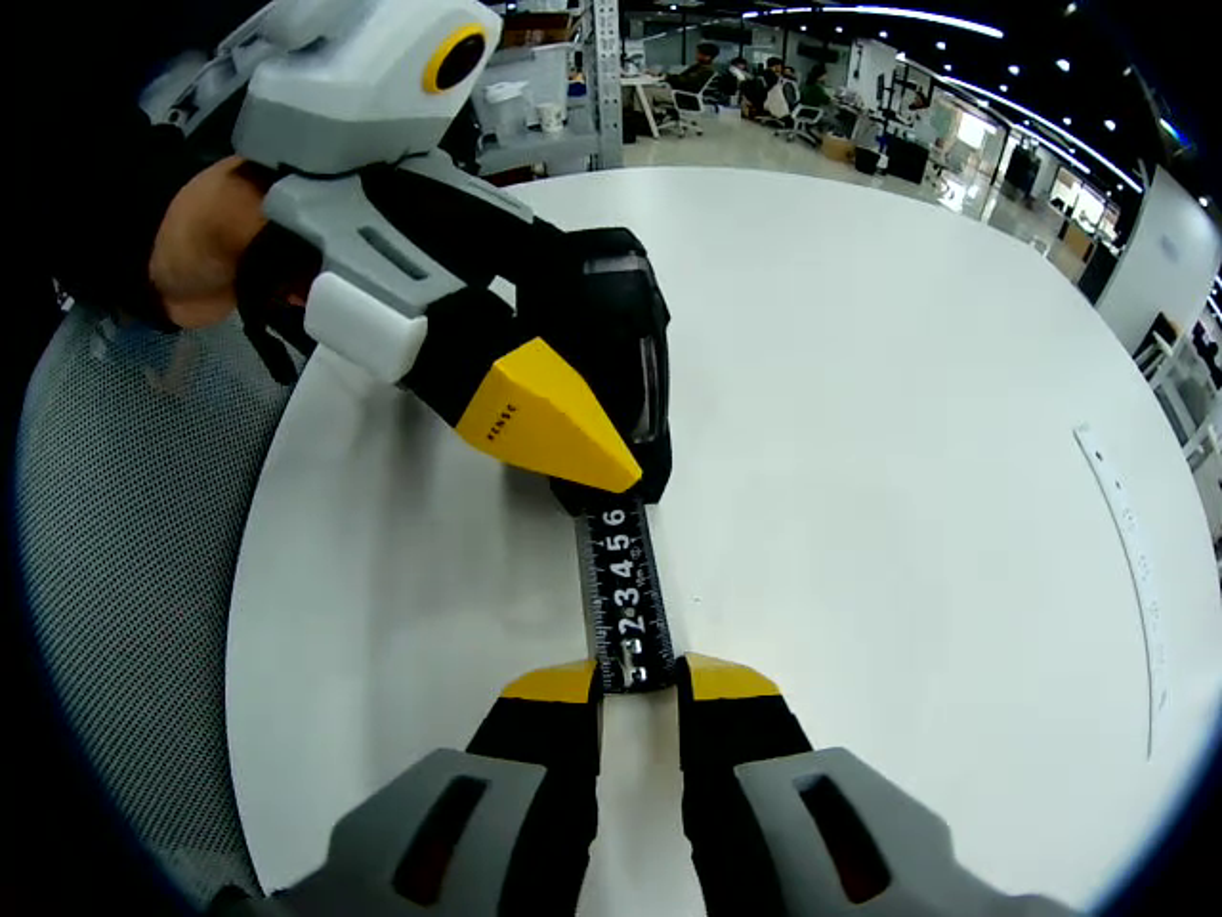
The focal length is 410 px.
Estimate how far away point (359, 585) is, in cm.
14.1
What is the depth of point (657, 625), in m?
0.114
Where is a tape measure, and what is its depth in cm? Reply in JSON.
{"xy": [621, 587], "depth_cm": 11.9}
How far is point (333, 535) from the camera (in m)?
0.153
